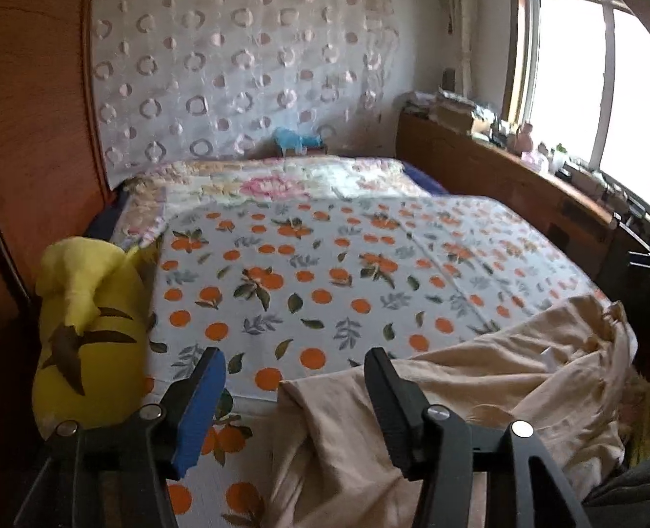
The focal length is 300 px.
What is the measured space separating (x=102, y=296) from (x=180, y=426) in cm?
40.9

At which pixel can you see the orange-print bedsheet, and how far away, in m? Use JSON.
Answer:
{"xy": [302, 275], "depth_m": 0.308}

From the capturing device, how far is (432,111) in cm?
186.0

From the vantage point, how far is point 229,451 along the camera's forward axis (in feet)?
0.506

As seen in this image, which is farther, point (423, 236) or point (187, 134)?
point (187, 134)

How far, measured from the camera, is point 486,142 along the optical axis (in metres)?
1.580

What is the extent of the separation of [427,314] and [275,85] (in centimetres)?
197.7

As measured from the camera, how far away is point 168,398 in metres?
0.074

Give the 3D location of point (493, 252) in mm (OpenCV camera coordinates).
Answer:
(255, -21, 404)

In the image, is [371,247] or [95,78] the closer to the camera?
[371,247]

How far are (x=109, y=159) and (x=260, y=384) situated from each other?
6.893 feet

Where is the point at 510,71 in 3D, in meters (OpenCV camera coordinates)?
(1.318, -1.338, 1.465)

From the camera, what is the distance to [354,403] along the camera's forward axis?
0.587 ft

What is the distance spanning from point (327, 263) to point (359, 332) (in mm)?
100

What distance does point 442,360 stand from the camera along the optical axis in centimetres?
23.2

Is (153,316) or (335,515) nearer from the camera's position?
(335,515)

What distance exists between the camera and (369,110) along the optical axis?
2049 mm

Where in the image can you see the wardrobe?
[10,149]

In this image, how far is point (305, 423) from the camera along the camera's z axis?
16.7 cm
